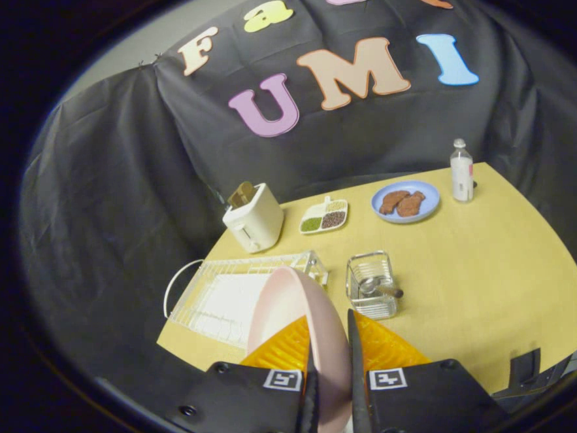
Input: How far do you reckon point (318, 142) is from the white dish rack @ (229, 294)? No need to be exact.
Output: approx. 29 inches
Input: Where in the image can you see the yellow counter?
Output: (489, 281)
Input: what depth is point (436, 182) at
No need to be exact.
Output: approx. 23 inches
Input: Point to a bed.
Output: not in frame
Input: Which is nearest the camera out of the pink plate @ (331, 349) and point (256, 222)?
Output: the pink plate @ (331, 349)
